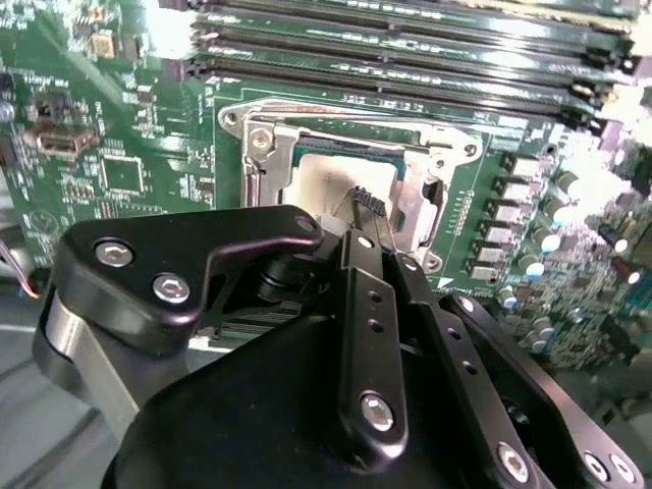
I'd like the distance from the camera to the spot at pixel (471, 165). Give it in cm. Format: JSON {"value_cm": 16.3}
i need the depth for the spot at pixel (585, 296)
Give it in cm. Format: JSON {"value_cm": 19.9}
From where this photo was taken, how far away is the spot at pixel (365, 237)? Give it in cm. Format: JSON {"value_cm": 12.6}
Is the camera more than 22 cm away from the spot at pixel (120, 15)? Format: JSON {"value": false}
